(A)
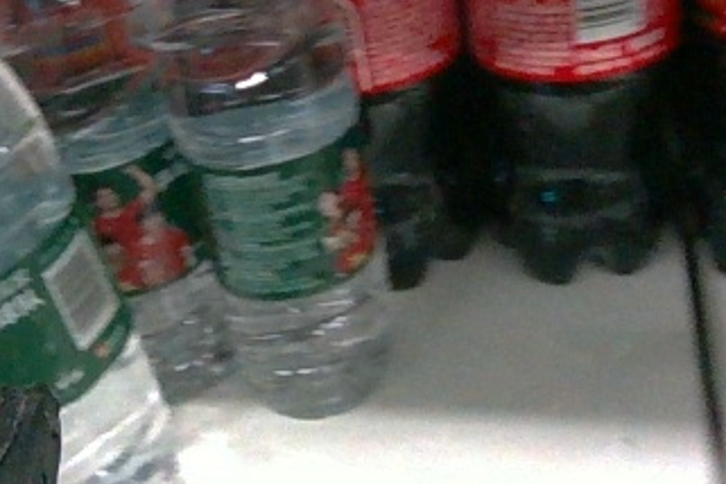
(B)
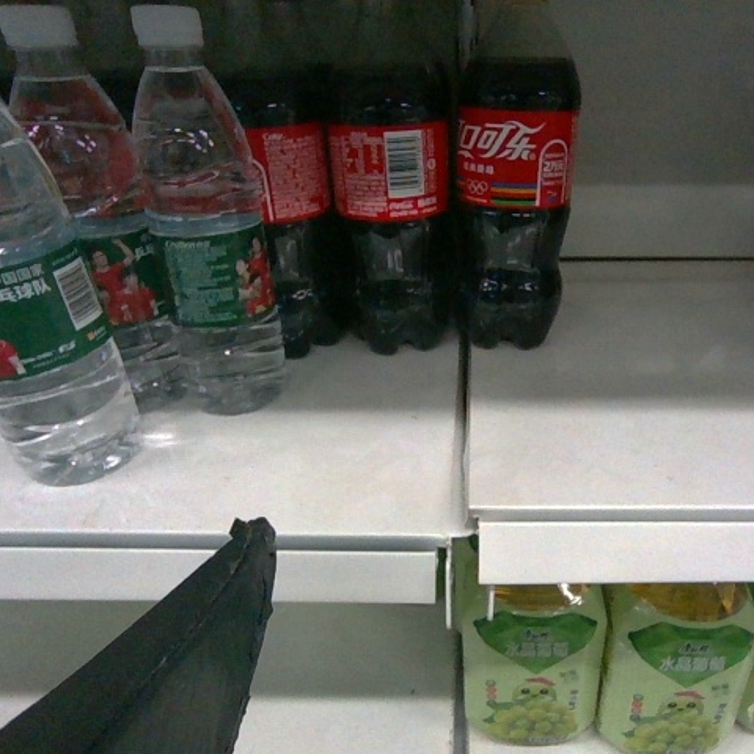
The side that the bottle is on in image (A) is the left.
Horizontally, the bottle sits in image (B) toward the right.
